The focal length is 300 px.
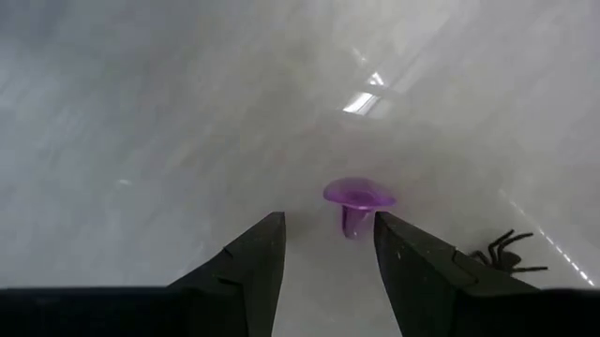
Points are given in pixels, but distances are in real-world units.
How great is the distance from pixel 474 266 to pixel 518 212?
64 mm

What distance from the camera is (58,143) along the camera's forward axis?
0.095 meters

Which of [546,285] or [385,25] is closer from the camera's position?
[385,25]

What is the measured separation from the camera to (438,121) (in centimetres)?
10.2

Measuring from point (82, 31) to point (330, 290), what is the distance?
11.8cm

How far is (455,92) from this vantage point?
10.0 cm

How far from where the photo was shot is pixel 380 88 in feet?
0.322

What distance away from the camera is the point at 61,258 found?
0.346 ft

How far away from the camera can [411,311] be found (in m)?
0.078

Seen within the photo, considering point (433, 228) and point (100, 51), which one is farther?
point (433, 228)

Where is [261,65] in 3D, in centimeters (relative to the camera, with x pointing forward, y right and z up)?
(9.4, -1.3, 3.3)

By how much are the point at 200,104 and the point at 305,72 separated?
3.5cm

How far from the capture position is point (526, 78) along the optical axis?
101mm

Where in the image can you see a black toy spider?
[503,253]

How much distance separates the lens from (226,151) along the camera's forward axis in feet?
0.328

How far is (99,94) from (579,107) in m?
0.160

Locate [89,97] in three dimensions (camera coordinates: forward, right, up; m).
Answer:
(0.093, -0.066, 0.023)

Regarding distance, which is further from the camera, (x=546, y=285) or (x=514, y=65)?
(x=546, y=285)
